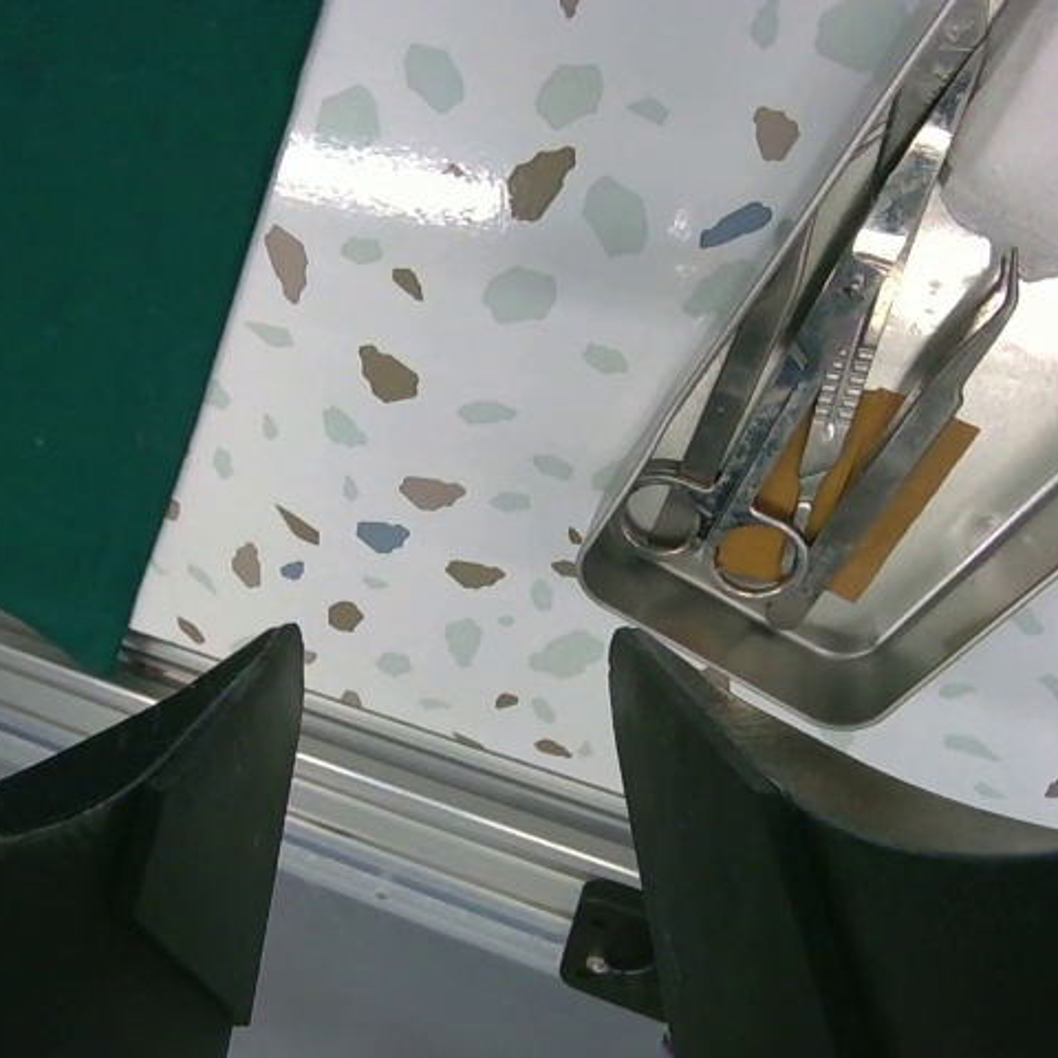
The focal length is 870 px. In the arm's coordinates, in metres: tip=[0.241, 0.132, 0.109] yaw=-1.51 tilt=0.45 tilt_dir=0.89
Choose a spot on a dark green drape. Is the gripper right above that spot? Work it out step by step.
Dark green drape: at (1, 197)
Going straight down, the gripper lands at: (589, 412)
Offset right in the picture ≈ -0.180 m
Offset up in the picture ≈ 0.044 m
Picture right, in the arm's axes = (cos(yaw), sin(yaw)) = (cos(-1.51), sin(-1.51)) = (0.061, -0.998)
Picture up, in the arm's axes = (-sin(yaw), cos(yaw)) = (0.998, 0.061)
Move = offset right · picture right + offset up · picture up = -0.180 · (0.061, -0.998) + 0.044 · (0.998, 0.061) = (0.033, 0.182) m
New position = tip + move = (0.241, 0.132) + (0.033, 0.182) = (0.274, 0.314) m
Distance to move = √(0.033² + 0.182²) = 0.185 m
Lined up (within 0.02 m)? 0.185 ≥ 0.02, so no
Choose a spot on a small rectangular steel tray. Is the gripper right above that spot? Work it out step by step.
Small rectangular steel tray: at (1054, 472)
Going straight down, the gripper lands at: (589, 412)
Offset right in the picture ≈ 0.109 m
Offset up in the picture ≈ 0.002 m
Picture right, in the arm's axes = (cos(yaw), sin(yaw)) = (cos(-1.51), sin(-1.51)) = (0.061, -0.998)
Picture up, in the arm's axes = (-sin(yaw), cos(yaw)) = (0.998, 0.061)
Move = offset right · picture right + offset up · picture up = 0.109 · (0.061, -0.998) + 0.002 · (0.998, 0.061) = (0.009, -0.109) m
New position = tip + move = (0.241, 0.132) + (0.009, -0.109) = (0.250, 0.023) m
Distance to move = √(0.009² + (-0.109)²) = 0.109 m
Lined up (within 0.02 m)? 0.109 ≥ 0.02, so no
